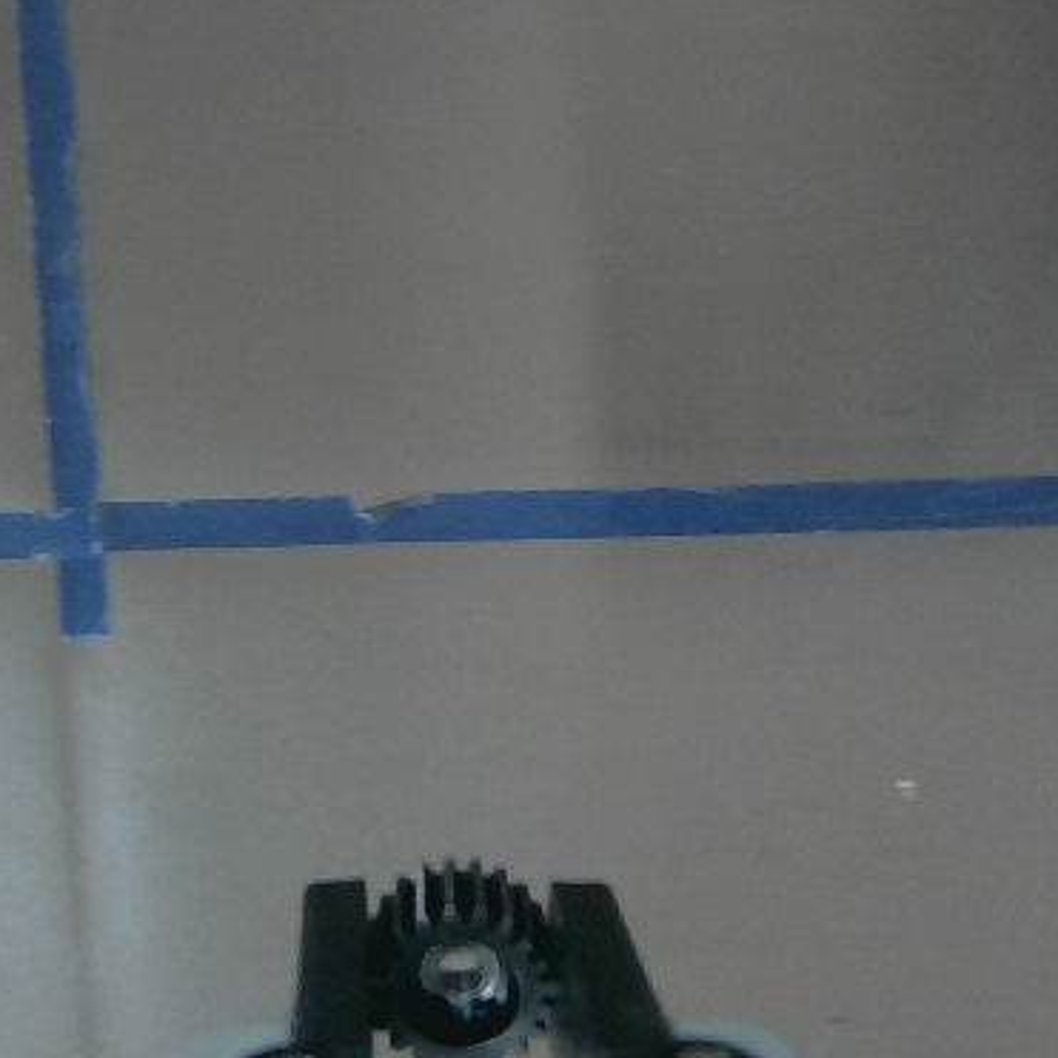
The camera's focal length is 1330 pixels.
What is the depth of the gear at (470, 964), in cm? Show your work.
Real size ~ 1.8 cm
Edges: (376, 971), (549, 959)
Size in pixels = sqrt((549 - 376)**2 + (971 - 959)**2) = 173 px
Depth = focal length * real size / size in pixels = 1330 * 1.8 / 173 = 13.8 cm
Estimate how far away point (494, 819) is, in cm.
27.3
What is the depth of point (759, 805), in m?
0.27
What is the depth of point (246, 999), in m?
0.28
